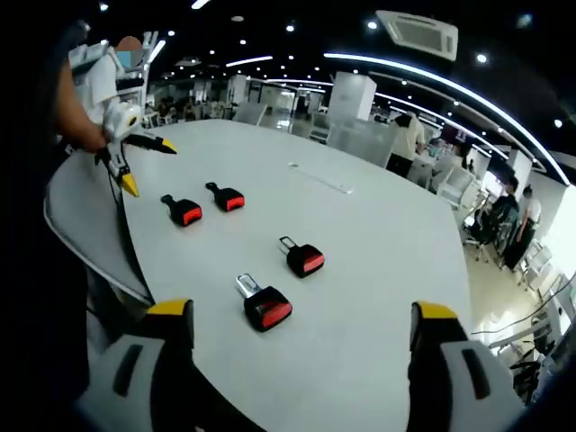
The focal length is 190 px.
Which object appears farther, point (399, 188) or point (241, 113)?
point (241, 113)

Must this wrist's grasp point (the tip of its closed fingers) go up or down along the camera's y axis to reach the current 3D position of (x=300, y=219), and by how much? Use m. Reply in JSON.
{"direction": "up", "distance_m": 0.064}

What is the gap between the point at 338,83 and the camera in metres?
4.424

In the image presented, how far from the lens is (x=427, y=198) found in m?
0.788

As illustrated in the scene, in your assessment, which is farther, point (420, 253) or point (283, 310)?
point (420, 253)

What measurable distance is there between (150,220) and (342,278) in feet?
1.329

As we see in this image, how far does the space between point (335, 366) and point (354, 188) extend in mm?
577

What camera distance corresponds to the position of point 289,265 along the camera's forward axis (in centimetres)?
30.5

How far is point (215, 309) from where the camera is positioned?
0.217 meters

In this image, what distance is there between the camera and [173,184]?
463 millimetres

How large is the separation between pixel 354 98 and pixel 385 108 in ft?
6.008

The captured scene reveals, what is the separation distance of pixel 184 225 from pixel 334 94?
585.5cm

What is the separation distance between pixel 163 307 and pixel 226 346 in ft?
0.453

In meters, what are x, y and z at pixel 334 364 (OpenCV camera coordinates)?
(0.048, 0.178, 0.182)

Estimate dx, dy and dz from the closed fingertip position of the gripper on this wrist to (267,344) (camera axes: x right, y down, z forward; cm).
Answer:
(-3.8, 8.9, 6.9)

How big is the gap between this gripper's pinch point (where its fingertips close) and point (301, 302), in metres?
0.141

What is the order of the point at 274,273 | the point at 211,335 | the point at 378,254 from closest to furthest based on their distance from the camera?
the point at 211,335
the point at 274,273
the point at 378,254

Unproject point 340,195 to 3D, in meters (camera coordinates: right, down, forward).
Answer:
(0.140, -0.075, 0.574)

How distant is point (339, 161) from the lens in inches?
36.73

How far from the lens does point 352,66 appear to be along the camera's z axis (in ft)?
13.851

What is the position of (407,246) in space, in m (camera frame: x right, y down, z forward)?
(0.281, 0.065, 0.415)

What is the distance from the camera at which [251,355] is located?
6.95 inches

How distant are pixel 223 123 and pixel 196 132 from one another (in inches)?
18.92

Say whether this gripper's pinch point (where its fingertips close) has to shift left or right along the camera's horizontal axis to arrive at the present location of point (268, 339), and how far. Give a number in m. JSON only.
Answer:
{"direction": "left", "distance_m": 0.037}

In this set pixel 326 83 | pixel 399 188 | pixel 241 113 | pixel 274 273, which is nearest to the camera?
pixel 274 273

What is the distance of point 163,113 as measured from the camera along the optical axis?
12.420 ft
